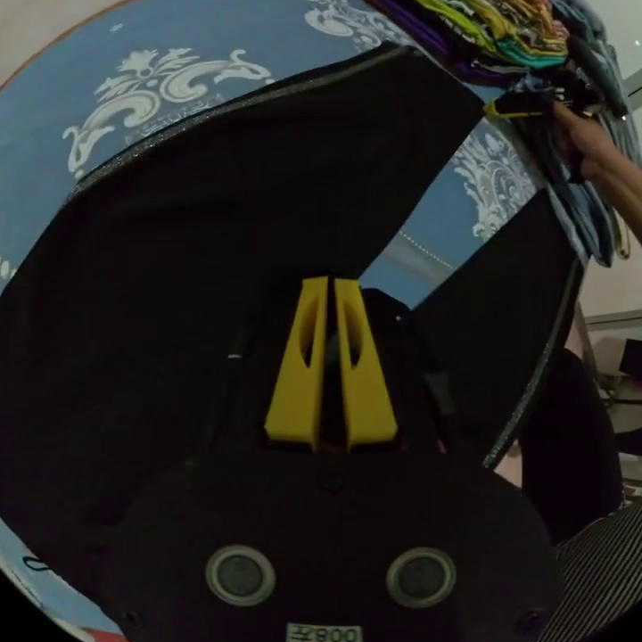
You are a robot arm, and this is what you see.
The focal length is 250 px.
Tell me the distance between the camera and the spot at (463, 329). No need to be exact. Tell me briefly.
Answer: The depth of the spot at (463, 329) is 206 millimeters.
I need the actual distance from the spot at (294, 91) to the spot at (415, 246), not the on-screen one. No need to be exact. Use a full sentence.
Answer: The segment joining the spot at (294, 91) and the spot at (415, 246) has a length of 207 millimeters.
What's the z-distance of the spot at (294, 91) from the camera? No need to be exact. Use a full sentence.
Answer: Relative to the camera, the spot at (294, 91) sits at a depth of 189 millimeters.
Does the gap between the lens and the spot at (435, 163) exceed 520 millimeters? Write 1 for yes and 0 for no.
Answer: 0
